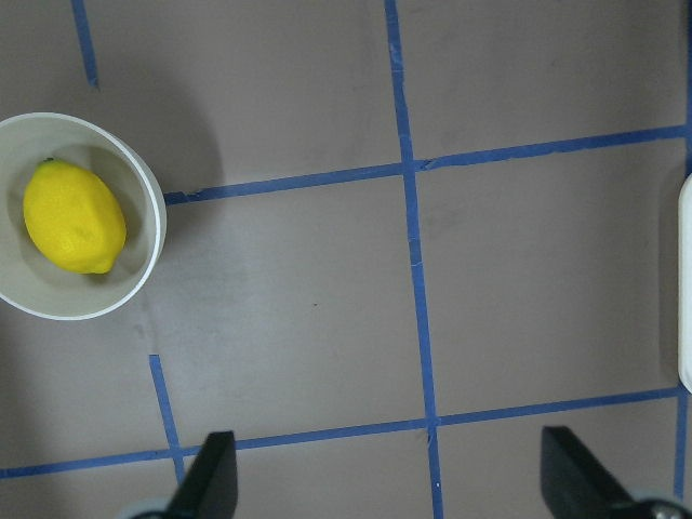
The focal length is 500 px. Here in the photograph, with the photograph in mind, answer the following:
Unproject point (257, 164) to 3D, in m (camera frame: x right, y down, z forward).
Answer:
(-0.075, -0.079, 0.420)

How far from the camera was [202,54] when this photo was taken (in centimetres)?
40.0

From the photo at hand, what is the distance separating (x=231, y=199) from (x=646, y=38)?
1.180ft

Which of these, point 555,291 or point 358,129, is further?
point 555,291

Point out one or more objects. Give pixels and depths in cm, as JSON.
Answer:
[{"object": "lemon", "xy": [75, 216], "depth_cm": 37.2}]

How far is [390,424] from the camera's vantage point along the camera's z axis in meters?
0.48

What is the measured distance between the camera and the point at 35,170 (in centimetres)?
37.8

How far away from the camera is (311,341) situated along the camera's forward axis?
45.6 centimetres

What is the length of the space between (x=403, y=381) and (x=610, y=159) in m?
0.26

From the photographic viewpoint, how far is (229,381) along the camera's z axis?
0.47 meters

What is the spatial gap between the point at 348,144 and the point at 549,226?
18.6 centimetres

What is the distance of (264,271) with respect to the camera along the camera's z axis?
0.44 meters

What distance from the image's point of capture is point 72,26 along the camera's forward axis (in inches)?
15.56

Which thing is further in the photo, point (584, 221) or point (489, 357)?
point (489, 357)

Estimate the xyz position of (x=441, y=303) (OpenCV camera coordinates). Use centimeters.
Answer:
(8.3, 3.9, 44.9)

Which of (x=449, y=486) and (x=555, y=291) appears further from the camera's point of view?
(x=449, y=486)

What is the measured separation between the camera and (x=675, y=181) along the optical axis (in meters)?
0.42

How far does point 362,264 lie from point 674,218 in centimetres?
27.1
